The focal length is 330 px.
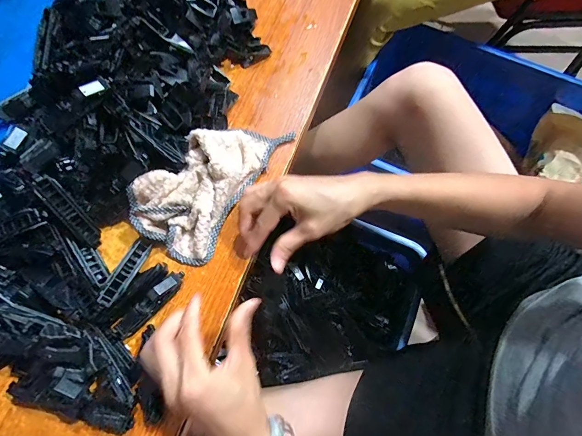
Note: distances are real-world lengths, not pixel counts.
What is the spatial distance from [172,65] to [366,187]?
0.28m

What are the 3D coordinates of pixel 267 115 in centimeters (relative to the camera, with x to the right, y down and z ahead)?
(-2.9, -12.6, 41.1)

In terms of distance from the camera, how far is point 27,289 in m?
0.31

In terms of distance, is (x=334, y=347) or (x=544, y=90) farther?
(x=544, y=90)

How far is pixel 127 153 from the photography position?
1.144ft

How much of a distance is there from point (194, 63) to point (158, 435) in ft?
1.30

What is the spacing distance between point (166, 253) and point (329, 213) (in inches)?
7.17

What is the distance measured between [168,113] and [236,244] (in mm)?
167

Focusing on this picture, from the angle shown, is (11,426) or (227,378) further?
(11,426)

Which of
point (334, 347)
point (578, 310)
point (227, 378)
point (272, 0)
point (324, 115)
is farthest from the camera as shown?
point (324, 115)

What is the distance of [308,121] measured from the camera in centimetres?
41.5

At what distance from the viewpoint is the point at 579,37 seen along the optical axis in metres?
0.89

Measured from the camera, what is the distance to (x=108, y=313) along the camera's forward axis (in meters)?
0.32

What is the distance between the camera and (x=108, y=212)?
0.36 m

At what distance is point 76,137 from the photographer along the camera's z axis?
344mm

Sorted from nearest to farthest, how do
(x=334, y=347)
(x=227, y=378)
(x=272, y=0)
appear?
(x=227, y=378) < (x=272, y=0) < (x=334, y=347)

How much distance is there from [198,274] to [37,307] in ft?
0.48

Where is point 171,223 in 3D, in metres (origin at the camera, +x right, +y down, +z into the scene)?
(-0.124, 0.006, 0.348)

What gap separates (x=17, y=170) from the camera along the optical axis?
316 mm

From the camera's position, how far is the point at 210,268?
350 mm

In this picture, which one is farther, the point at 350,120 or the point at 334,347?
the point at 334,347

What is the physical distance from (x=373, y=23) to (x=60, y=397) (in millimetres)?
781

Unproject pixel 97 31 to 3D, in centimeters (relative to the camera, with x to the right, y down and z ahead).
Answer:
(-20.6, -19.8, 35.6)
